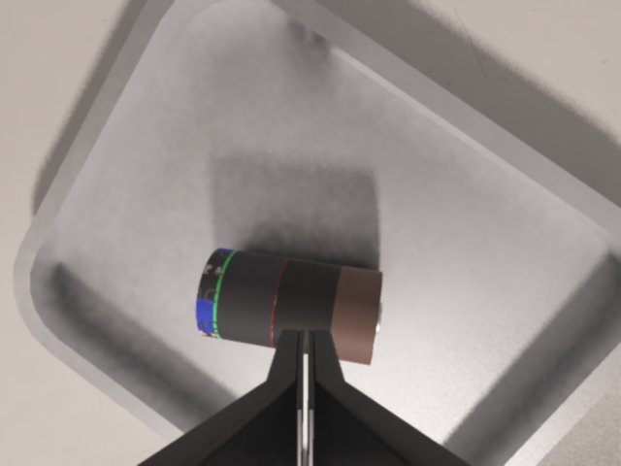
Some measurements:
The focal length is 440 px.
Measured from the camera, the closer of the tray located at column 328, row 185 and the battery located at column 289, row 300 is the battery.
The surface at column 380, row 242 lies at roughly 17 centimetres from the camera.
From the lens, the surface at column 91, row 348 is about 19 centimetres away.
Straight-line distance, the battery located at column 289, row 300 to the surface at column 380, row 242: 5 centimetres.
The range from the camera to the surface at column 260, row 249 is 18 centimetres.
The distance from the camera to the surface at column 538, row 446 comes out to 15 centimetres.
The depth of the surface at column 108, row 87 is 16 centimetres.
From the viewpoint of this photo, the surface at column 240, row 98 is 17 centimetres away.
